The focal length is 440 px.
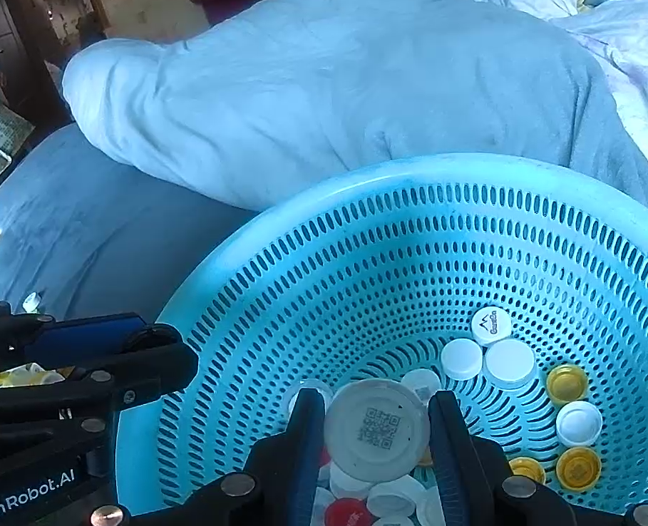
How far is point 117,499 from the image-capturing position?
0.652 feet

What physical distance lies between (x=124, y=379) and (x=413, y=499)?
0.634ft

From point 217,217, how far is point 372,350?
0.331 metres

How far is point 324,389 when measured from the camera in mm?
328

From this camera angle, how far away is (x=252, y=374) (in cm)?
32.6

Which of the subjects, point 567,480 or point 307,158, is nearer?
point 567,480

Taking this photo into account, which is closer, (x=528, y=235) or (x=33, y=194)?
(x=528, y=235)

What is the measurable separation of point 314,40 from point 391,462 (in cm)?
97.6

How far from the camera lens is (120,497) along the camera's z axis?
7.73 inches

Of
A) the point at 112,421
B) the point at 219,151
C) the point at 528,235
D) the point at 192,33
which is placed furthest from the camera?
the point at 192,33

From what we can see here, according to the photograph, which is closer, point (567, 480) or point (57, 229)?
point (567, 480)

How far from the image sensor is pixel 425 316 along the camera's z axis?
35.2cm

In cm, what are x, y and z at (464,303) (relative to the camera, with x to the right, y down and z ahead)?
(11.6, 3.3, 35.1)

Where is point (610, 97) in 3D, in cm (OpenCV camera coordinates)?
(26.9, -16.6, 33.4)

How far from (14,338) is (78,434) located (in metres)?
0.078

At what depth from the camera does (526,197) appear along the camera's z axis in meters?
0.289

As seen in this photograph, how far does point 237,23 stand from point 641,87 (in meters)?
1.024

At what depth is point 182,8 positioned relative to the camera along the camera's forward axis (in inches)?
56.78

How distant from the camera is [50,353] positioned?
149mm

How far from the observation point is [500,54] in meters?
0.445

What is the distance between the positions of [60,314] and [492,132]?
569mm

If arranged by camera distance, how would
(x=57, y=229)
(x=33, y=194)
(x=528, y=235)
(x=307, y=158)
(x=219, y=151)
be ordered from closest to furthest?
1. (x=528, y=235)
2. (x=307, y=158)
3. (x=219, y=151)
4. (x=57, y=229)
5. (x=33, y=194)

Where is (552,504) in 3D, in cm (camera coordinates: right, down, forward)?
(4.0, 4.3, 6.2)
